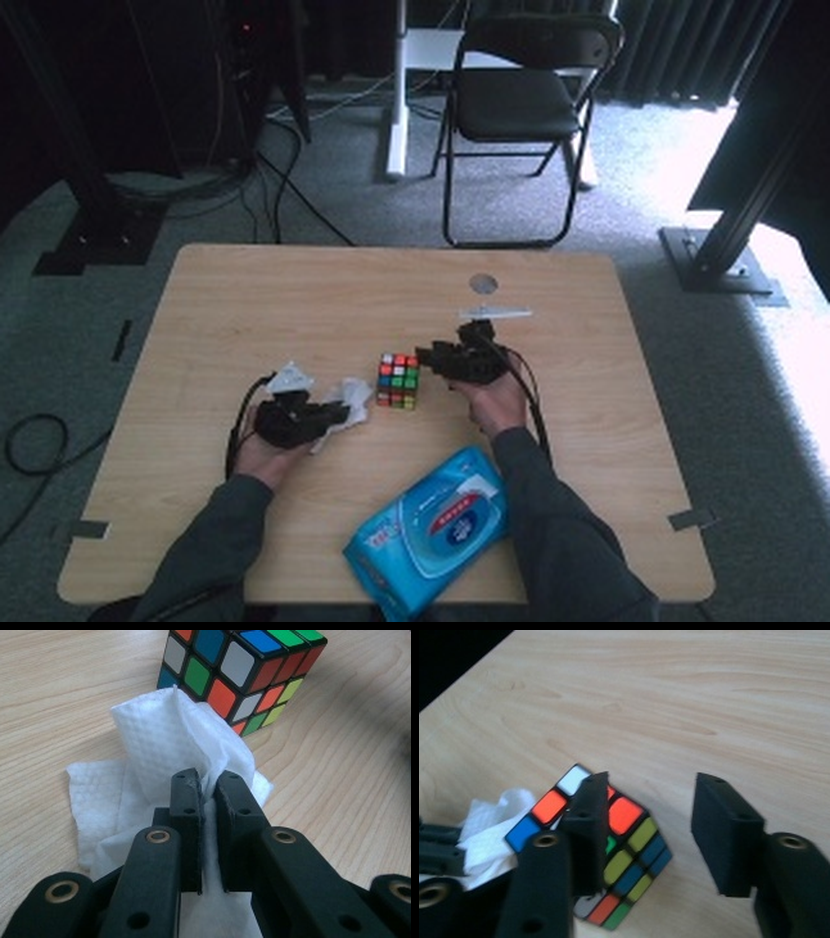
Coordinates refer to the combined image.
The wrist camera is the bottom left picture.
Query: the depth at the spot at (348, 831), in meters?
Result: 0.152
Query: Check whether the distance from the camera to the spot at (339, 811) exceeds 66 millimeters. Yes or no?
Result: yes
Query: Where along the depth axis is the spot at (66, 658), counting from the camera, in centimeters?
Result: 16.1
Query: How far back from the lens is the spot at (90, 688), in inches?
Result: 6.0
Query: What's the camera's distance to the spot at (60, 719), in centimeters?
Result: 13.4
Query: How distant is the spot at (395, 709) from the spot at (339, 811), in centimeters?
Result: 15.2
